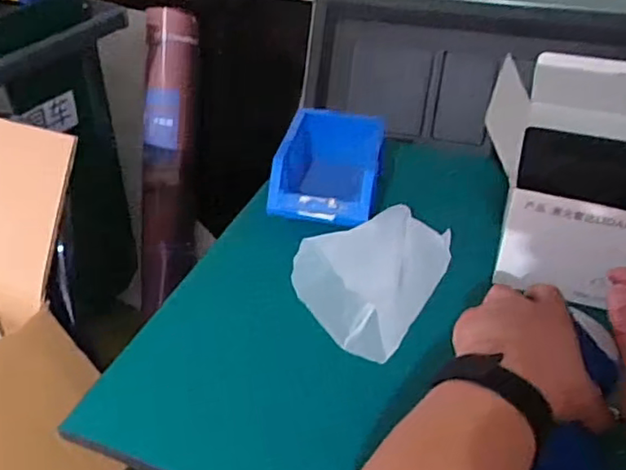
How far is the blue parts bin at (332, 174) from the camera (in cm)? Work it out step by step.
Edge pixels: (335, 111), (318, 222)
Real size ≈ 13.5 cm
Size in the image = √((335 - 318)² + (222 - 111)²) = 112 px
Focal length ≈ 610 px
Depth = focal length × real size / size in the image = 610 × 13.5 / 112 = 73.5 cm
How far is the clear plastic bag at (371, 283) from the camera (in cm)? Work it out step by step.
Edge pixels: (407, 205), (327, 332)
Real size ≈ 15.4 cm
Size in the image = √((407 - 327)² + (332 - 205)²) = 150 px
Depth = focal length × real size / size in the image = 610 × 15.4 / 150 = 62.6 cm
